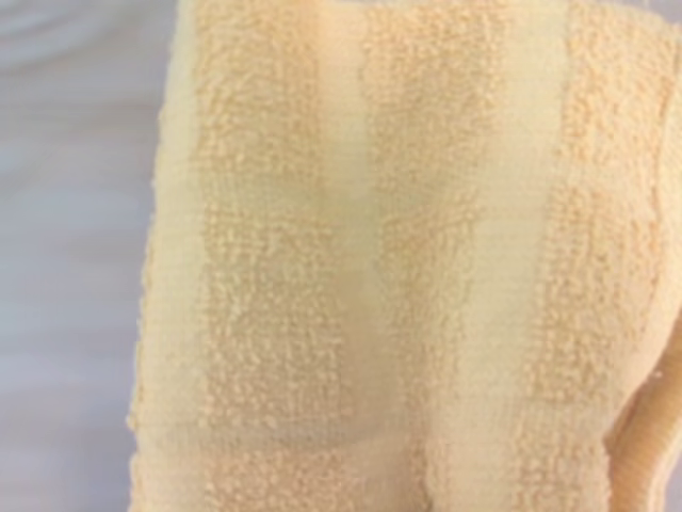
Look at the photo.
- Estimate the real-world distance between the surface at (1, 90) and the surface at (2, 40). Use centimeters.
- Around 1.6 centimeters.
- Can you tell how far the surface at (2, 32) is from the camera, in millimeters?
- Around 198 millimeters.
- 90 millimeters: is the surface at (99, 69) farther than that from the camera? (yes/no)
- Yes.
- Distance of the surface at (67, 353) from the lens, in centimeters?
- Around 18.7 centimeters.
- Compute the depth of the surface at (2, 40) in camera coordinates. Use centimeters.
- Around 19.8 centimeters.
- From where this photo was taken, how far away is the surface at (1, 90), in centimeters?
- Around 19.5 centimeters.
